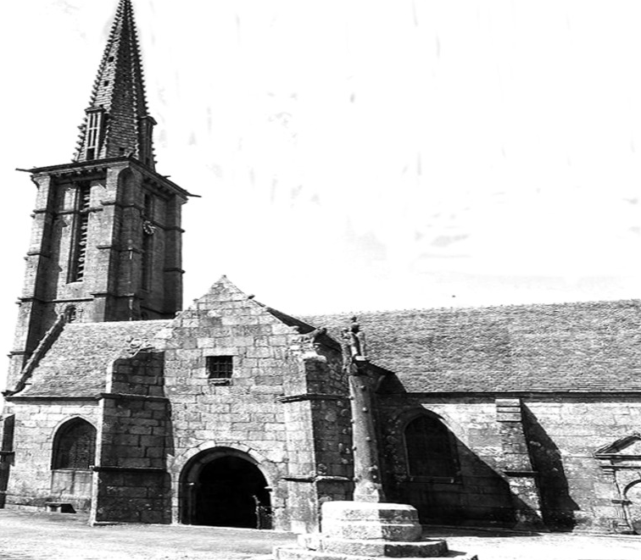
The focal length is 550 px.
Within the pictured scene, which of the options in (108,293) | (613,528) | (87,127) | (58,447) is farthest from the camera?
(87,127)

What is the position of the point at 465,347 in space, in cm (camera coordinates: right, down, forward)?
(524, 246, 2009)

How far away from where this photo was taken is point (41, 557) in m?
9.01

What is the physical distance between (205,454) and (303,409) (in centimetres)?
327

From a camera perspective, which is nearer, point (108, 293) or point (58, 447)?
point (58, 447)

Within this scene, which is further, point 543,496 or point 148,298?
point 148,298

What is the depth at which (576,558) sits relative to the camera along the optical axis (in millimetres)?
10411

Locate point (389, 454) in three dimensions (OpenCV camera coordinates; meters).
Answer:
(2.24, 5.67, 18.01)

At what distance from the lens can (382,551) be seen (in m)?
8.46

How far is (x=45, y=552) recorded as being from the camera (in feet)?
31.2

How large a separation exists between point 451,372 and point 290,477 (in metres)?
7.35

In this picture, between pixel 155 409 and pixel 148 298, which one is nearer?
pixel 155 409

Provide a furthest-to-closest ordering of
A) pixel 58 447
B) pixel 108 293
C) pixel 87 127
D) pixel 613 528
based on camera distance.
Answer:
pixel 87 127, pixel 108 293, pixel 58 447, pixel 613 528

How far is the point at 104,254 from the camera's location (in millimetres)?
33920

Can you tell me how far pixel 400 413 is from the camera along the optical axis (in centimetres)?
1833

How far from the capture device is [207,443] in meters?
15.4

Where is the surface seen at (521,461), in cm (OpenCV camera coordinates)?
(595, 538, 1644)

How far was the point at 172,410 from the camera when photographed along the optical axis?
15993 millimetres

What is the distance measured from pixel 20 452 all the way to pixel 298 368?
11.8m

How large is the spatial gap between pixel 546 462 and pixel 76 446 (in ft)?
51.7

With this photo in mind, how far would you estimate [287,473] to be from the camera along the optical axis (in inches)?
576

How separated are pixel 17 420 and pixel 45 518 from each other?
497cm

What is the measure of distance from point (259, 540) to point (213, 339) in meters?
6.00
